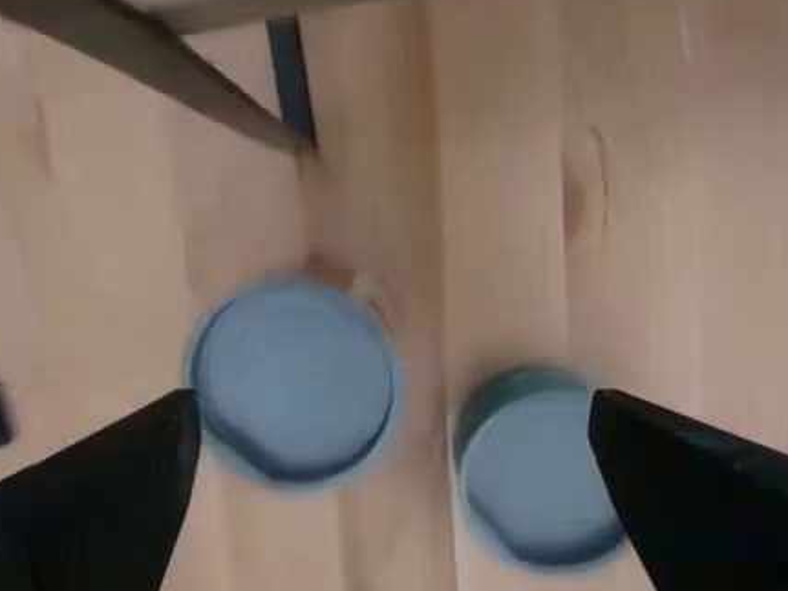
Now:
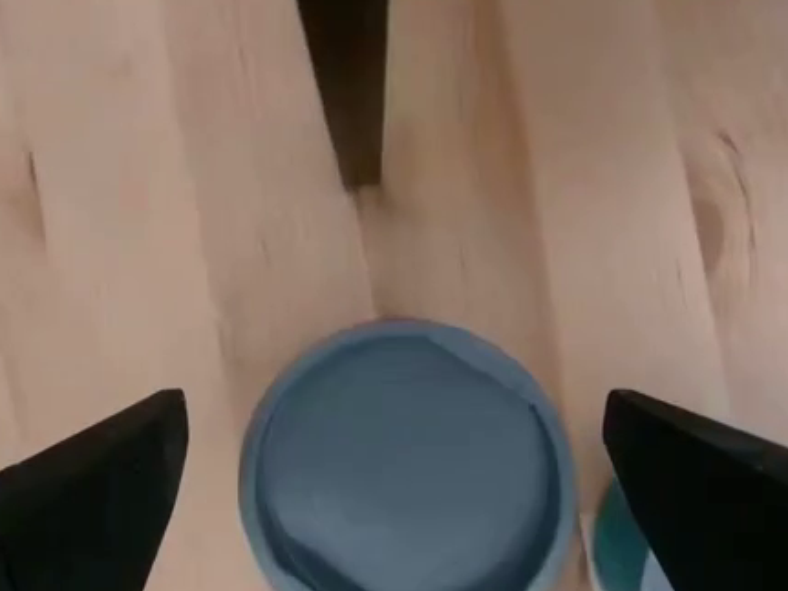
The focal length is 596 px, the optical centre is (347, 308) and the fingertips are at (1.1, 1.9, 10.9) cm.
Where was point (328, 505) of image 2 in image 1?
[244, 391]
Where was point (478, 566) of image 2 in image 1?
[338, 444]
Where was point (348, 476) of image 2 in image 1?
[259, 373]
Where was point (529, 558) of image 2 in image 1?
[370, 441]
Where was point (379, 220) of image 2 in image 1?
[314, 184]
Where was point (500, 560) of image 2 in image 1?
[355, 440]
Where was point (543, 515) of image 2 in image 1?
[384, 416]
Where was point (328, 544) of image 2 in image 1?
[246, 416]
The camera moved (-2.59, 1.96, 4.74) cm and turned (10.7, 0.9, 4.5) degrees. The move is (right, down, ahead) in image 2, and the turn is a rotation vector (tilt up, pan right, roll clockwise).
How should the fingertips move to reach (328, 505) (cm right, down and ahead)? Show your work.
Match in image 1: (244, 391)
Lens distortion: small
With the camera's turn undone = (244, 391) rotated by (-10.7, -0.9, -4.5) degrees = (241, 518)
Disparity in x = 241 − 328 = -87 px
Pixels from centre = 241 − 347 = -106 px
Depth = (focal length × move right − pixels from centre × move ahead) ÷ disparity = (596 × (-2.59) − (-106) × 4.74) ÷ (-87) = (-1543.64 − (-502.44)) ÷ (-87) = -1041.2 ÷ (-87) = 12.0 cm
Right of the camera = (x − centre x) × depth ÷ focal length = (328 − 347) × 12.0 ÷ 596 = -0.4 cm
Down from the camera = (y − centre y) × depth ÷ focal length = (505 − 308) × 12.0 ÷ 596 = 4.0 cm
Offset = (right, down, depth) − fingertips = (-0.4, 4.0, 12.0) − (1.1, 1.9, 10.9) = (-1.5, 2.1, 1.1) cm
Between the fingers? no
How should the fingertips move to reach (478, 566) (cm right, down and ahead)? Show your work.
Match in image 1: (338, 444)
Lens distortion: small
With the camera's turn undone = (338, 444) rotated by (-10.7, -0.9, -4.5) degrees = (344, 568)
Disparity in x = 344 − 478 = -134 px
Pixels from centre = 344 − 347 = -3 px
Depth = (focal length × move right − pixels from centre × move ahead) ÷ disparity = (596 × (-2.59) − (-3) × 4.74) ÷ (-134) = (-1543.64 − (-14.22)) ÷ (-134) = -1529.42 ÷ (-134) = 11.4 cm
Right of the camera = (x − centre x) × depth ÷ focal length = (478 − 347) × 11.4 ÷ 596 = 2.5 cm
Down from the camera = (y − centre y) × depth ÷ focal length = (566 − 308) × 11.4 ÷ 596 = 4.9 cm
Offset = (right, down, depth) − fingertips = (2.5, 4.9, 11.4) − (1.1, 1.9, 10.9) = (1.4, 3.0, 0.5) cm
Between the fingers? no
